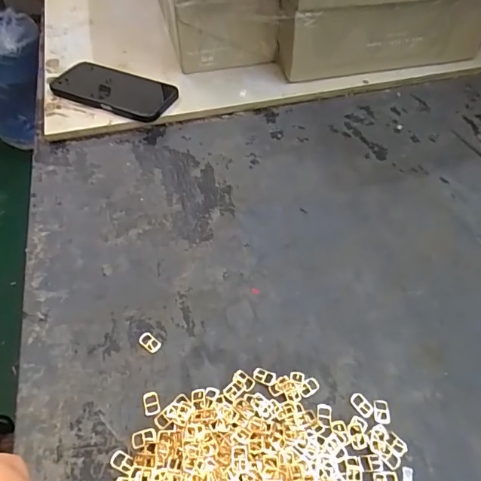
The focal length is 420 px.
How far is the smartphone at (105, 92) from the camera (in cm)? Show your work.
Edges: (57, 76), (169, 107)
True span across the view ≈ 16.1 cm
Span in pixels = √((169 − 57)² + (107 − 76)²) = 116 px
Depth = focal length × true span / span in pixels = 420 × 16.1 / 116 = 58.3 cm
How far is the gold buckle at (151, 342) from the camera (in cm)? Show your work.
Edges: (140, 335), (158, 350)
True span across the view ≈ 2.0 cm
Span in pixels = √((158 − 140)² + (350 − 335)²) = 23 px
Depth = focal length × true span / span in pixels = 420 × 2.0 / 23 = 36.5 cm
